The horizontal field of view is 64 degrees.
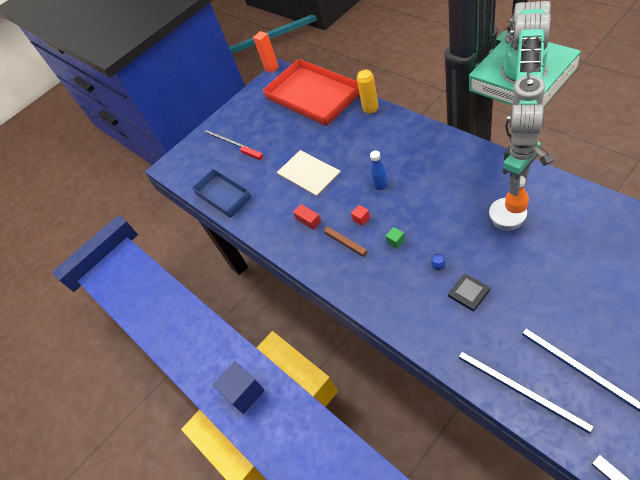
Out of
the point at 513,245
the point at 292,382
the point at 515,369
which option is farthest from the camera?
the point at 292,382

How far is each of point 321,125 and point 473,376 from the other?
1.195 m

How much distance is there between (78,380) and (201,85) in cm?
174.4

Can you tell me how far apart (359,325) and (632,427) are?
752 mm

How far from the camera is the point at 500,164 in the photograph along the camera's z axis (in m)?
1.820

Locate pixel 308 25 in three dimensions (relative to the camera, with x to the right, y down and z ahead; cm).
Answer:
(-9.2, -171.3, 412.0)

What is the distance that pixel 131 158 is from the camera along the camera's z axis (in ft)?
11.988

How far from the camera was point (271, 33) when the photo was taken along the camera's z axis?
397.6cm

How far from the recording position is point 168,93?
9.297 ft

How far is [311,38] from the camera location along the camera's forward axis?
4.007 metres

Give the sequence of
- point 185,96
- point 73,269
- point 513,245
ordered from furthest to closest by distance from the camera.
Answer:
point 185,96 > point 73,269 > point 513,245

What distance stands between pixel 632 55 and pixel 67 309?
369.6 centimetres

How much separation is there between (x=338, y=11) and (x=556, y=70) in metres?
2.566

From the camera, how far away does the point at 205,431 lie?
209.8 centimetres

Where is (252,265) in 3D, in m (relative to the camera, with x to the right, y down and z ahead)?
(-0.375, 0.142, 2.870)

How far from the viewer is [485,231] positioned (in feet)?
5.500

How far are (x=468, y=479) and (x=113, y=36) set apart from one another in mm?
2654

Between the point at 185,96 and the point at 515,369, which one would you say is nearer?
the point at 515,369

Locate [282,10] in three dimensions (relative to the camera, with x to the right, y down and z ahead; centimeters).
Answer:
(-30.7, -187.8, 422.2)

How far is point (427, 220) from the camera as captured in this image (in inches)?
68.99

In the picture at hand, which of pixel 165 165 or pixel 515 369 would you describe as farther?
pixel 165 165

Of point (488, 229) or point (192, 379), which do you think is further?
point (192, 379)

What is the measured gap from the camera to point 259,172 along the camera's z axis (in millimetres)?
2069
